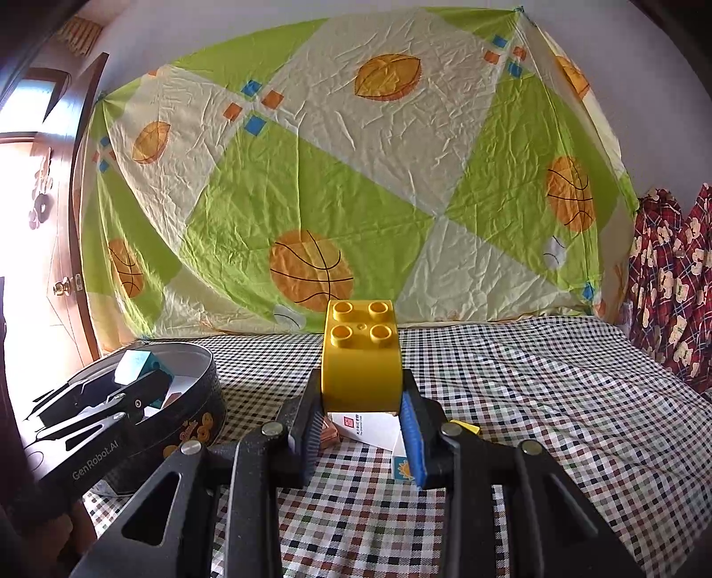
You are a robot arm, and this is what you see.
[request] So how far away from us is pixel (328, 292) in this picture?
A. 70 mm B. 135 mm C. 503 mm D. 261 mm
[reply] C
[request] How far back from the lens is pixel (347, 304)?
A. 181 mm B. 127 mm
[reply] B
[request] how far away is pixel (536, 331) from the camera in this shot
A. 414 mm B. 1733 mm C. 847 mm D. 3548 mm
[reply] A
[request] which is nearer, pixel (279, 431) or pixel (353, 428)
A. pixel (353, 428) B. pixel (279, 431)
[reply] B
[request] What is the distance between pixel (328, 292) and pixel (536, 331), measured point to point?
A. 104 mm B. 252 mm C. 162 mm D. 392 mm
[reply] D
[request] What's the z-distance of pixel (289, 157) from the camera?
A. 1591 mm B. 3031 mm C. 439 mm D. 836 mm
[reply] C
[request] distance camera pixel (593, 334)
A. 2955 mm B. 1465 mm C. 727 mm D. 360 mm
[reply] D
